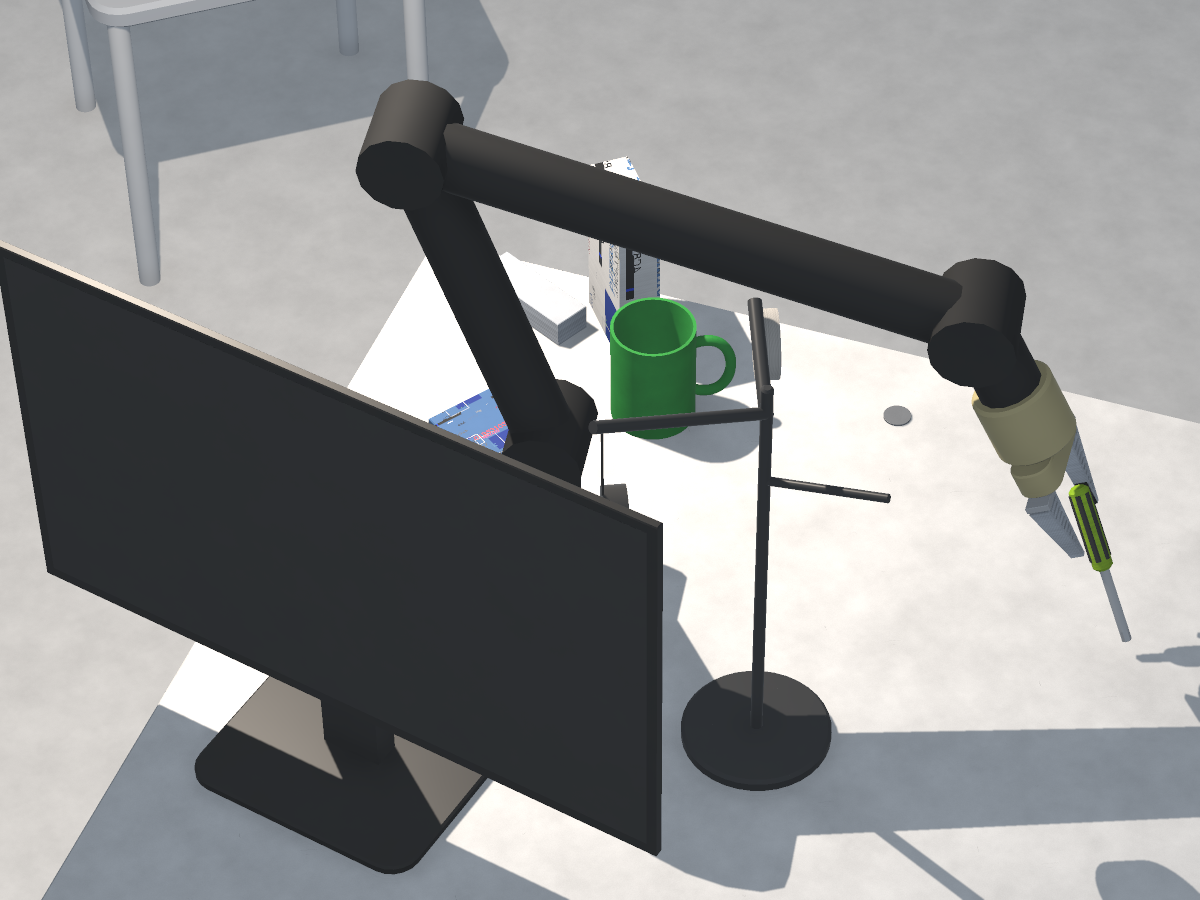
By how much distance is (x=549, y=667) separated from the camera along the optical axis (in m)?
2.879

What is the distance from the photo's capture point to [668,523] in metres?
3.330

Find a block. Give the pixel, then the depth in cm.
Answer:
(545, 302), 349.9 cm

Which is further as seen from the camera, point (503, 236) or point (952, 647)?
point (503, 236)

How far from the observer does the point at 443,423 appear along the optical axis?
338.1 cm

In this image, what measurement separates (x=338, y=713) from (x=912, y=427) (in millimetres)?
642

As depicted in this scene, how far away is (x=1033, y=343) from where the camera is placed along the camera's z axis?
4.806 meters

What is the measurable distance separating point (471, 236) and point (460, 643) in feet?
1.137

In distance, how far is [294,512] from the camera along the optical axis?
9.624 ft

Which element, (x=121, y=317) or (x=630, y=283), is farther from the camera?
(x=630, y=283)

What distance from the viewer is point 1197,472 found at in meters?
3.370

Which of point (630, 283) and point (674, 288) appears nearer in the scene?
point (630, 283)

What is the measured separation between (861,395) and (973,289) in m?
0.440

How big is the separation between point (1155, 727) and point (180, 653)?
160.8cm

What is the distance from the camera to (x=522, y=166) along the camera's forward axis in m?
2.983

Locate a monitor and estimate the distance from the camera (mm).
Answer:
(343, 577), 2954 mm

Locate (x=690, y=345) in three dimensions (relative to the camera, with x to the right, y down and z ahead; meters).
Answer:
(0.082, -0.094, 3.348)

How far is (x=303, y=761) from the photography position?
312.1cm

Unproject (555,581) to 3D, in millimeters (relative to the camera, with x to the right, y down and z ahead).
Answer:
(-34, 99, 2805)
